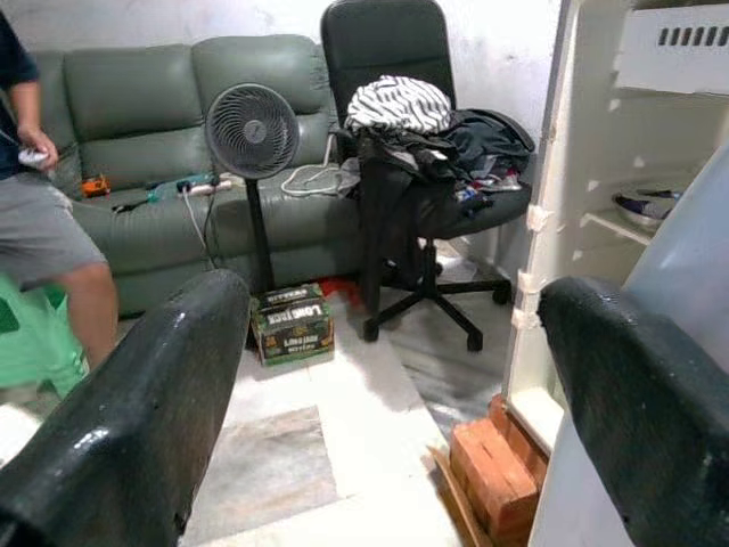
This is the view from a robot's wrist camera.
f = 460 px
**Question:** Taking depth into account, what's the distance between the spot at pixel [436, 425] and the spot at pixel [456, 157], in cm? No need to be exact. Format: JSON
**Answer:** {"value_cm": 75}

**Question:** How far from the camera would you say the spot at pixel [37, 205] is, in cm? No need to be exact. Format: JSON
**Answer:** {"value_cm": 106}

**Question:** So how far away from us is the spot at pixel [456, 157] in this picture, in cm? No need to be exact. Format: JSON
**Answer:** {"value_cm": 132}

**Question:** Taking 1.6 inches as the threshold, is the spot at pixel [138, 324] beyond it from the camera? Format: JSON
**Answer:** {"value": true}

